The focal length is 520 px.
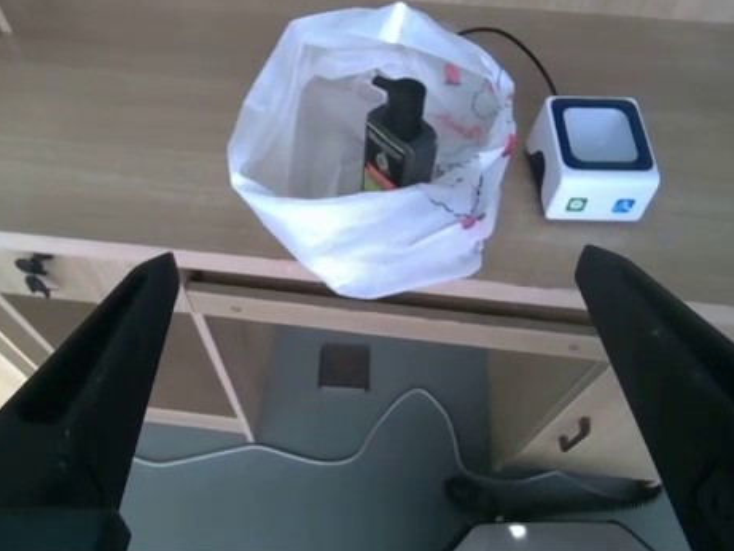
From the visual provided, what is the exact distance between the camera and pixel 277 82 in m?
0.512

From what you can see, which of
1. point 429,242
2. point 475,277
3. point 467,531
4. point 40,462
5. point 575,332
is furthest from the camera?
point 467,531

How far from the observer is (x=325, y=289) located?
0.586 meters

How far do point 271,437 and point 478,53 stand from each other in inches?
33.13

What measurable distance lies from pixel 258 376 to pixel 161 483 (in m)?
0.291

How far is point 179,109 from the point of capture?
601 mm

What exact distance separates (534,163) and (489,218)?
0.121 metres

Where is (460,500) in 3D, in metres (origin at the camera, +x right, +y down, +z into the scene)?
(0.185, 0.446, 1.042)

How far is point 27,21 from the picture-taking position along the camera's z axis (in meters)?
0.686

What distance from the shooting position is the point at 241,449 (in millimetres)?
1071

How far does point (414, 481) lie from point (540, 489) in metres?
0.255

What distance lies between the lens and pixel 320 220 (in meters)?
0.401

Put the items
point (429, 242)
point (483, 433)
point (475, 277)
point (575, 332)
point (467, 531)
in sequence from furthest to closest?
point (483, 433)
point (467, 531)
point (575, 332)
point (475, 277)
point (429, 242)

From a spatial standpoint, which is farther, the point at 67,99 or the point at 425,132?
the point at 67,99

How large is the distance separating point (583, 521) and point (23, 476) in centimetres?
118.4

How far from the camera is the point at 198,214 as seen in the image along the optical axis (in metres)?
0.511

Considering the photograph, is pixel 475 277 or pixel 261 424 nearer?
pixel 475 277

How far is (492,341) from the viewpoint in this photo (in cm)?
60.7

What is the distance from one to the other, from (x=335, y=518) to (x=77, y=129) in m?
0.817

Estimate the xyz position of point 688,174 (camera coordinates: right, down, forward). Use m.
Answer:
(0.344, -0.108, 0.592)

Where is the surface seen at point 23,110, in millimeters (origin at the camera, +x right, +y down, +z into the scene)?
(-398, -191, 583)

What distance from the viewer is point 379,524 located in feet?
3.301

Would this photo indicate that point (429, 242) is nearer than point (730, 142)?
Yes
